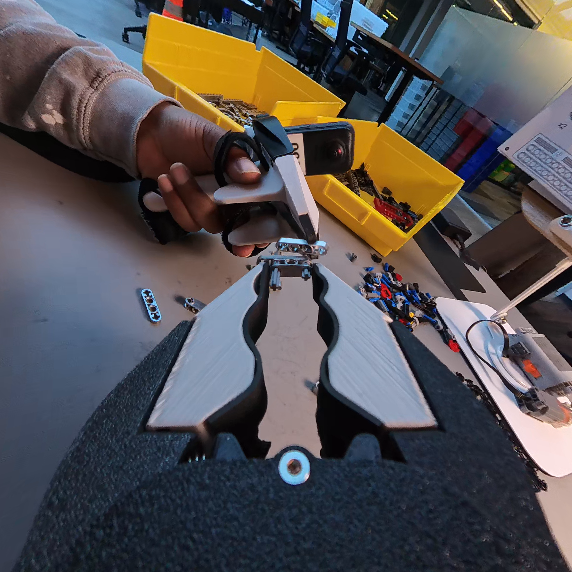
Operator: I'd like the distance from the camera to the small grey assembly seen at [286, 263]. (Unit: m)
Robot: ~0.147 metres
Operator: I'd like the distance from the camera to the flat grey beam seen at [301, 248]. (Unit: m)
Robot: ~0.152 metres
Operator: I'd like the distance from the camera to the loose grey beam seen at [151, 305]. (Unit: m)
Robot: ~0.206 metres
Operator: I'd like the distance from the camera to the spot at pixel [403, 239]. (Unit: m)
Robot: ~0.365 metres
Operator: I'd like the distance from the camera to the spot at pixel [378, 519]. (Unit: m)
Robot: ~0.043 metres
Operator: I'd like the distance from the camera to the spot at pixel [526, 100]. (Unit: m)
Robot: ~3.557 metres
